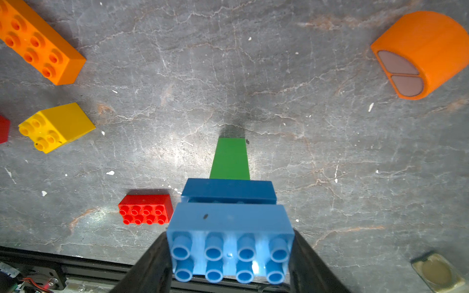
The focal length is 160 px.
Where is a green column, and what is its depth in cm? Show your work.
Location: (230, 167)
Opposite edges: (214, 157), (247, 159)
Span in the image = √((247 - 214)² + (159 - 157)²) = 33 px
True span ≈ 3.1 cm
Depth = focal length × true span / span in the image = 160 × 3.1 / 33 = 15.0 cm
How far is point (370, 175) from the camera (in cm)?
20.7
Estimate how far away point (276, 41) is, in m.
0.153
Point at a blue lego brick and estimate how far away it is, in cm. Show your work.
Location: (227, 239)
Opposite edges: (168, 241), (292, 244)
Span in the image = √((292 - 168)² + (244 - 241)²) = 124 px
True span ≈ 6.2 cm
Depth = focal length × true span / span in the image = 160 × 6.2 / 124 = 8.0 cm
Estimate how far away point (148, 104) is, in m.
0.181
